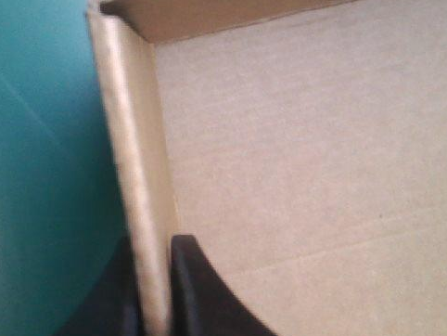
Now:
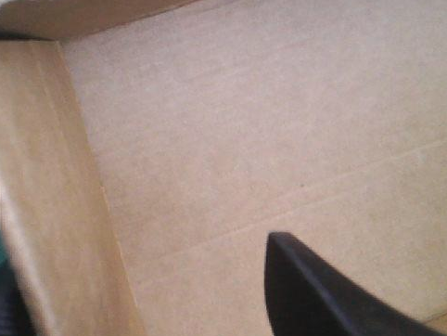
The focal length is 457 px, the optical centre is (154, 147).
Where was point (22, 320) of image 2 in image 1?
on the gripper
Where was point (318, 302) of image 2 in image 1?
on the gripper
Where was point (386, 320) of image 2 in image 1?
on the gripper
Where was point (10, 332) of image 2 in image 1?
on the gripper
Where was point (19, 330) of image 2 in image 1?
on the gripper
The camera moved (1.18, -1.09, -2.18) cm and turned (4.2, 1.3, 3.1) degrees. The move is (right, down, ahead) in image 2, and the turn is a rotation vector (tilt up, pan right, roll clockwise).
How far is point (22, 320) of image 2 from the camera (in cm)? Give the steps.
Same point in image 1: it moves with the camera, so can't triangulate
Depth by eye ~ 9.6 cm
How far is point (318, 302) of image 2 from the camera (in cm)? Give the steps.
Same point in image 1: it moves with the camera, so can't triangulate
Depth by eye ~ 8.5 cm
